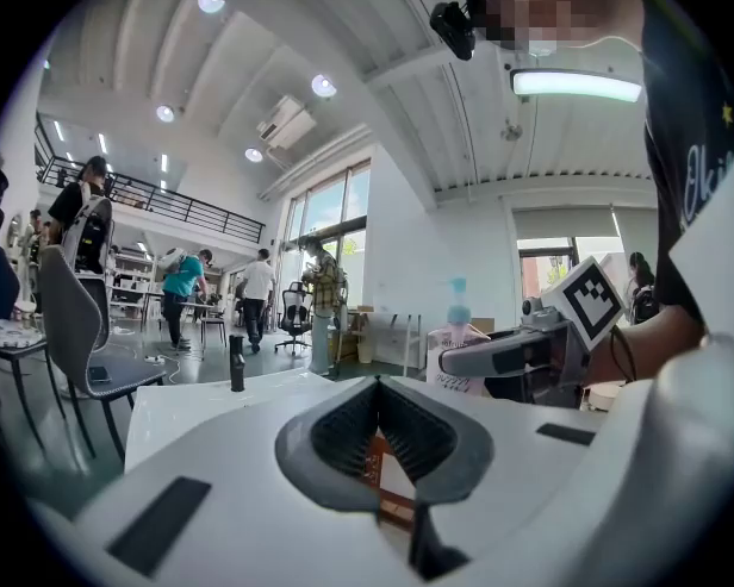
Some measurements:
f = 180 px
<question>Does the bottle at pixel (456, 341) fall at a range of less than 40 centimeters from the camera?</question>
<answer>Yes.</answer>
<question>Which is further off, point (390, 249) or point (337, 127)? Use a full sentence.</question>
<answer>Of point (390, 249) and point (337, 127), the camera is farther from point (337, 127).</answer>
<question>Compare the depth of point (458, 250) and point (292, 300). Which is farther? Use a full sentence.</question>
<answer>Ranking point (458, 250) and point (292, 300) by depth, the farther comes out as point (292, 300).</answer>
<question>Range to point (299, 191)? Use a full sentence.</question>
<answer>Point (299, 191) has a depth from the camera of 497 centimeters.</answer>
